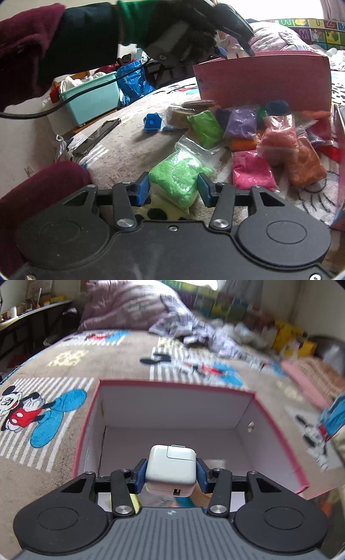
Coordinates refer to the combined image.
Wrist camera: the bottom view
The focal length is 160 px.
Let me know whether the white USB charger cube at column 171, row 468 is farther from the camera than 0.06 m.
Yes.
Tell me if the spot at column 196, row 444 is farther away than the spot at column 137, row 404.
Yes.
What's the 3D distance the white USB charger cube at column 171, row 468 to the spot at column 196, row 444? In m, please. Just the number.
0.182
need distance the open red-rimmed box at column 278, row 435 to the spot at column 230, row 545
In m, please. Just the number.
0.231
Between the spot at column 90, row 337 and the spot at column 137, row 404, how far is it? In m, please. Just the number.
0.666
Of the open red-rimmed box at column 278, row 435 and the spot at column 230, row 545, which one is farther from the camera?
open red-rimmed box at column 278, row 435
Is the spot at column 90, row 337 more remote from the camera than the spot at column 119, row 384?
Yes.
Guess how far the spot at column 237, row 469 is from the lens. In m, please. Just the number.
0.274
